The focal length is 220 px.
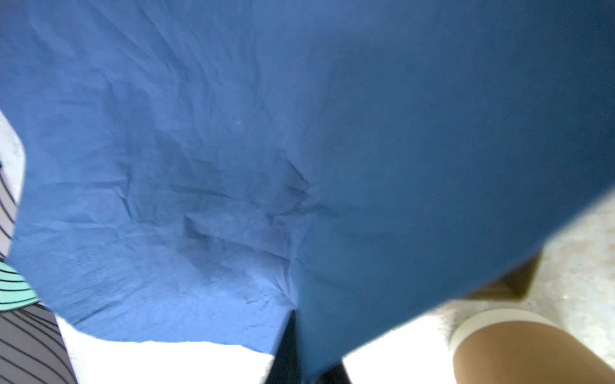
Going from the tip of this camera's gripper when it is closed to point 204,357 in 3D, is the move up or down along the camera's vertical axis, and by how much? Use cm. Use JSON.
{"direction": "down", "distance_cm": 9.2}

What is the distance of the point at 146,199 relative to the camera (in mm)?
109

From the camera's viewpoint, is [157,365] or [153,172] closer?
[153,172]

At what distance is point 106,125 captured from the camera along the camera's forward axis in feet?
0.333

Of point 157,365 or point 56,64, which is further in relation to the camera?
point 157,365

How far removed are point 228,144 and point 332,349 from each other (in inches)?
3.67

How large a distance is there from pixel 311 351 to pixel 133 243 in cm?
10.5

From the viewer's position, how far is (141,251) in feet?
0.375

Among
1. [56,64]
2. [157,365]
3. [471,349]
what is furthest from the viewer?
[157,365]

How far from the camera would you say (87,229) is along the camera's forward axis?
0.363ft

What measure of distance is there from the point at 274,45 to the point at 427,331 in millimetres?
179

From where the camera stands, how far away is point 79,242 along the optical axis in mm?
111

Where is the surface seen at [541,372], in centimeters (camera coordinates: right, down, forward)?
(10.1, 6.9, 9.1)

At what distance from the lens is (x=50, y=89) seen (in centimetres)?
9.7

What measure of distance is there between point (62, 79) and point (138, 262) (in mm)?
87

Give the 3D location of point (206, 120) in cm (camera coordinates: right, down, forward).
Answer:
(-4.6, -3.4, 10.3)

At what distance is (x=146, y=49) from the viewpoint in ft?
0.309

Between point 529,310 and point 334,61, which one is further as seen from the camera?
point 529,310

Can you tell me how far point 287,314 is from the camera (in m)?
0.145

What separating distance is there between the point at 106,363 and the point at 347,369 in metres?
0.295

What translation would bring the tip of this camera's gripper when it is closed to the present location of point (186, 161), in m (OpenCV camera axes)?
(-0.057, -0.068, 0.013)

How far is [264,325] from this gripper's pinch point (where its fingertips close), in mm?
70

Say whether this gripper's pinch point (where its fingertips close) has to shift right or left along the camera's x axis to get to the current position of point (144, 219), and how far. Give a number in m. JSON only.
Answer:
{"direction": "left", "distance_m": 0.081}

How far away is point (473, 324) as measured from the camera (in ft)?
0.416

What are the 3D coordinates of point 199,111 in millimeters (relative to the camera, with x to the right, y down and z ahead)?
(-49, -38, 101)

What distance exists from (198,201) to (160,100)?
0.155 feet

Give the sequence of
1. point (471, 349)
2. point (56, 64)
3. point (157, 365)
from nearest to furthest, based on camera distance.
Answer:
point (56, 64) → point (471, 349) → point (157, 365)
